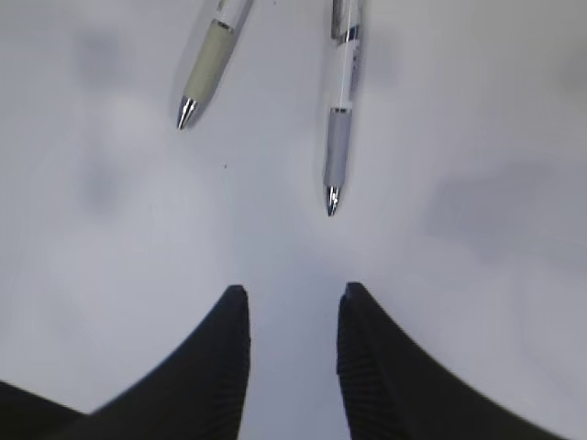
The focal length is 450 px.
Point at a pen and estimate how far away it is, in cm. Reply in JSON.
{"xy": [218, 43], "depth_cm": 22.5}
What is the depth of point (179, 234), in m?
0.247
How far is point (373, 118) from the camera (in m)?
0.241
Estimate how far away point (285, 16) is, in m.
0.232
